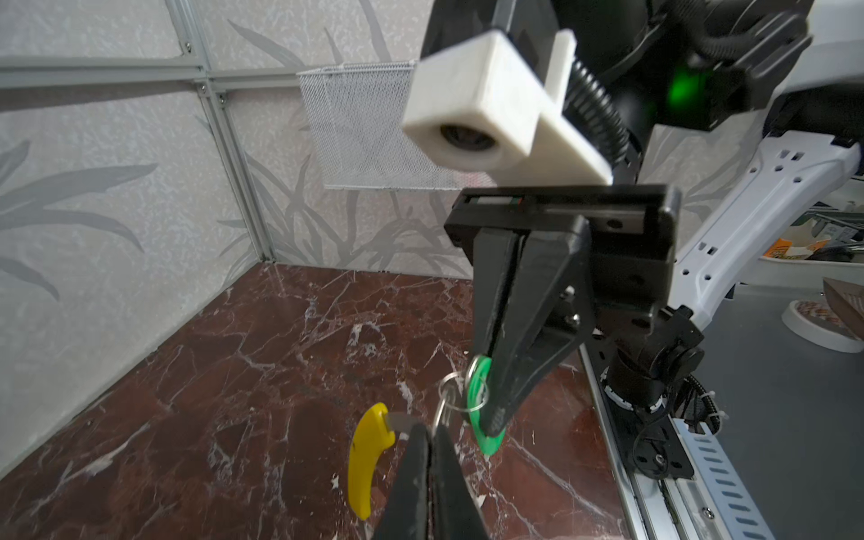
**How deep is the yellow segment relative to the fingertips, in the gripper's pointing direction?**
Approximately 29 mm.

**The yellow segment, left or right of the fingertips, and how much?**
Left: 26 mm.

